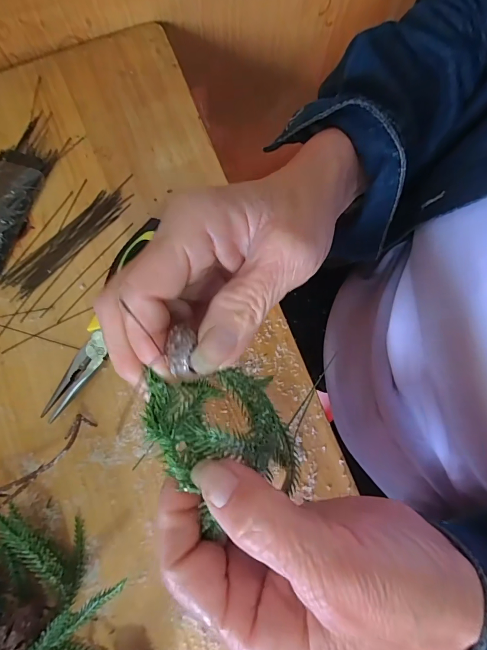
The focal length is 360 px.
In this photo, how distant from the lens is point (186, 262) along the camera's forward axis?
140 millimetres

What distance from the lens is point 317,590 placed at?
0.358ft

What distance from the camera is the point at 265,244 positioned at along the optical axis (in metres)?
0.144

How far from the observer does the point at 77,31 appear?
301mm

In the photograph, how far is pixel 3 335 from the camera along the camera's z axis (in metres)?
0.259

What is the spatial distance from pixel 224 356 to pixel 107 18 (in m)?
0.338

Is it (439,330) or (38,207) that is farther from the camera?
(38,207)

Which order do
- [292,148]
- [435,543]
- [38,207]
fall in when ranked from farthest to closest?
[292,148]
[38,207]
[435,543]

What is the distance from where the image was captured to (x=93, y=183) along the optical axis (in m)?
0.284

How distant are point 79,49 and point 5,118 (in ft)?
0.304

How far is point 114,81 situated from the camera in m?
0.302

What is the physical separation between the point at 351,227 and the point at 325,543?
0.186 meters

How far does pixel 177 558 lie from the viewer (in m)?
0.128

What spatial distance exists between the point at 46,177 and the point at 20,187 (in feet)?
0.073

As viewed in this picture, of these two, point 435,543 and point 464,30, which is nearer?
point 435,543

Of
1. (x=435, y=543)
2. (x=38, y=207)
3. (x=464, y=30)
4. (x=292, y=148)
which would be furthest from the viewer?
(x=292, y=148)

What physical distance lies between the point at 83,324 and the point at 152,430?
0.161 metres

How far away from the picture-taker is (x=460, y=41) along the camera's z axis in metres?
0.229

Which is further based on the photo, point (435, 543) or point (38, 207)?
point (38, 207)

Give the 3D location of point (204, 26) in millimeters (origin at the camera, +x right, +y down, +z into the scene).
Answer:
(-39, -284, 338)

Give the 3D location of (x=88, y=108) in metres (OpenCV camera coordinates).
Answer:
(-0.134, -0.186, 0.297)

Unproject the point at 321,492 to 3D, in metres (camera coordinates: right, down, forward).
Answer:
(0.052, 0.115, 0.249)

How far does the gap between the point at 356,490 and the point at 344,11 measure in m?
0.459
